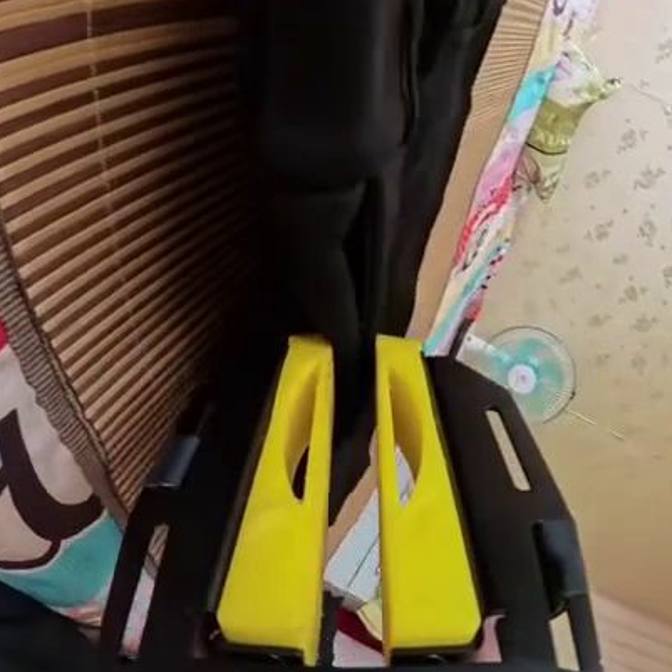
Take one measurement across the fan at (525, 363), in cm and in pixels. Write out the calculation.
True size ≈ 36.7 cm
Edges: (495, 337), (568, 401)
Size in the image = √((568 - 495)² + (401 - 337)²) = 97 px
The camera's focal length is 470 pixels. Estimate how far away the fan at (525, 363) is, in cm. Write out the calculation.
Depth = focal length · true size / size in the image = 470 · 36.7 / 97 = 177.8 cm
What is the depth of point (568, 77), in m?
1.084
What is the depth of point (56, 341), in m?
0.161
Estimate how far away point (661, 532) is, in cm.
222.7
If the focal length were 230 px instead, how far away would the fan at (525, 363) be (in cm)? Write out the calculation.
Depth = focal length · true size / size in the image = 230 · 36.7 / 97 = 87.0 cm
